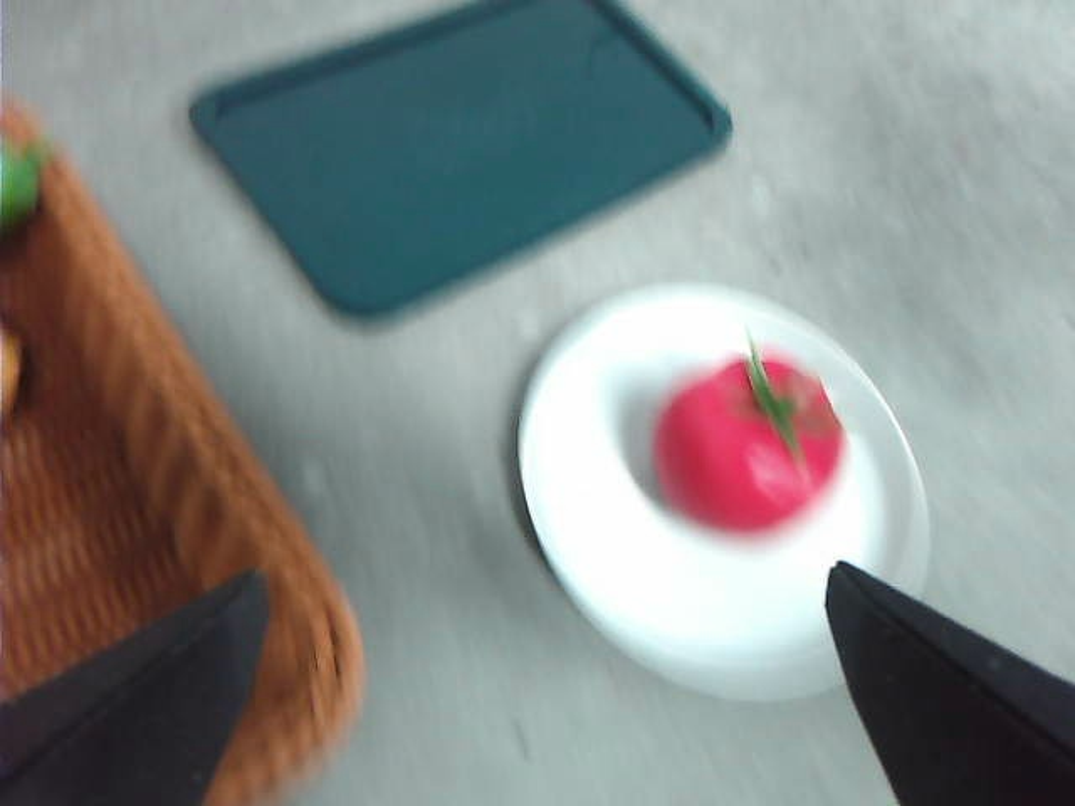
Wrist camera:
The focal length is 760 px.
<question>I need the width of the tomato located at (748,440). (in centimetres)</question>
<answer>About 7.5 centimetres, judging by the image.</answer>
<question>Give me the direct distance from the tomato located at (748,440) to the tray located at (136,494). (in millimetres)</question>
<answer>About 234 millimetres.</answer>
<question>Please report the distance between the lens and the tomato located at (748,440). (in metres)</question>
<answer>It's about 0.291 metres away.</answer>
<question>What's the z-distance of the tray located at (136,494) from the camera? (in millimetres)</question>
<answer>Somewhere near 293 millimetres.</answer>
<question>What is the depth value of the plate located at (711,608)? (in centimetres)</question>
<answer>32.6 centimetres, roughly.</answer>
